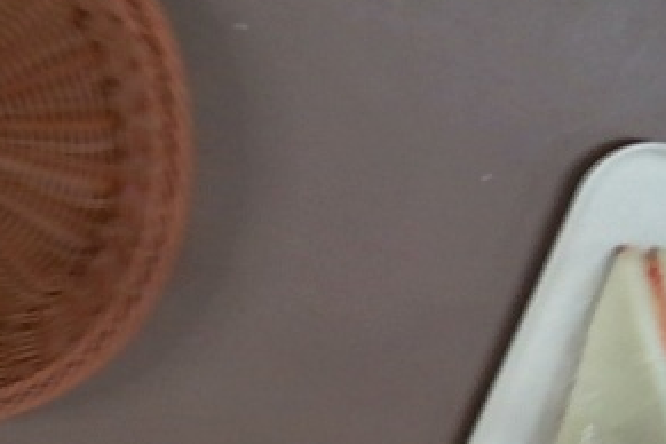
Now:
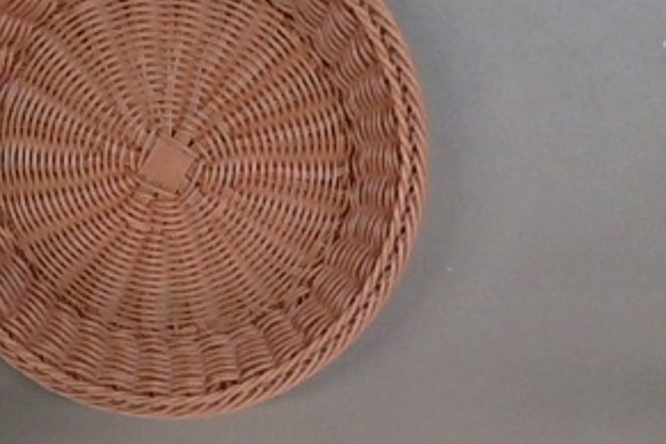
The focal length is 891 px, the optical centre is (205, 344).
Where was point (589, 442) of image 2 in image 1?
out of view
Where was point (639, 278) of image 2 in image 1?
[390, 406]
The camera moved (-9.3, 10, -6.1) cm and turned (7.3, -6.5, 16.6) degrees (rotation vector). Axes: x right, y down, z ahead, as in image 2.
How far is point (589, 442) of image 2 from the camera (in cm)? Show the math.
In image 1: out of view, so can't triangulate
Depth by eye: about 58.8 cm
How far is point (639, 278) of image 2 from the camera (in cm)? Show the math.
In image 1: (390, 406)
Lens distortion: small
With the camera's turn undone = (390, 406) rotated by (-7.3, 6.5, -16.6) degrees = (528, 451)
Parallax in y = 451 - 278 = 173 px
Pixels from centre = 451 - 344 = 107 px
Depth = (focal length * move down - pixels from centre * move ahead) / parallax = (891 * 10 - 107 * (-6.1)) / 173 = (8910 - (-652.7)) / 173 = 9562.7 / 173 = 55.3 cm
